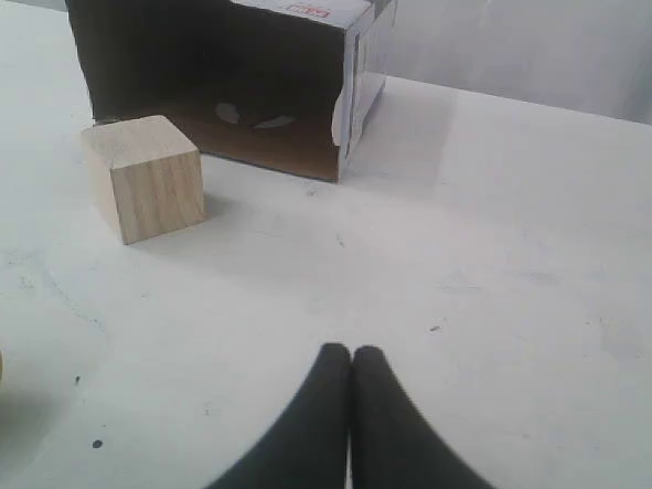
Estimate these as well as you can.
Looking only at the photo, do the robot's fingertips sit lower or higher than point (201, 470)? higher
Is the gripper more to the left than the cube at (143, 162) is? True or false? false
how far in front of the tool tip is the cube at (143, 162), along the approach about 9.7 in
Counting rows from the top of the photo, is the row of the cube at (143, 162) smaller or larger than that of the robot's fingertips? smaller
